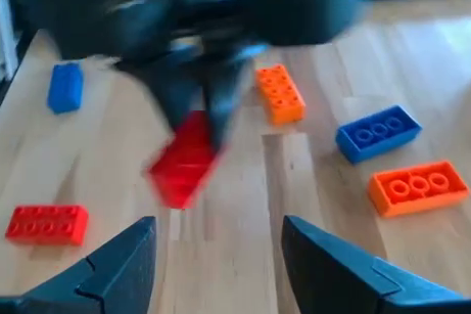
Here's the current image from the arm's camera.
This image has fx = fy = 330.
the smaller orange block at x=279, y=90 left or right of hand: right
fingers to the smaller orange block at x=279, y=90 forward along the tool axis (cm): 25.3
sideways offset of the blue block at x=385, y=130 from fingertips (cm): right: 16.5
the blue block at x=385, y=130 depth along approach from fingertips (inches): 7.8
